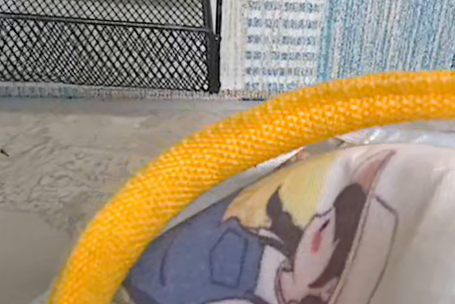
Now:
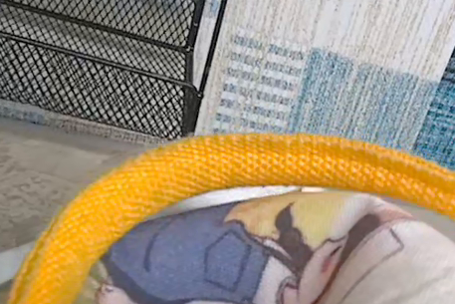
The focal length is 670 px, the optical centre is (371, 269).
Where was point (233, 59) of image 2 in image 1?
out of view
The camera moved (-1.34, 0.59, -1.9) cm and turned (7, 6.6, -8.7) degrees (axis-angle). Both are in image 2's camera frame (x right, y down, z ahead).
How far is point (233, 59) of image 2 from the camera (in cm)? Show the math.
In image 1: out of view, so can't triangulate
Estimated depth ≈ 57.8 cm
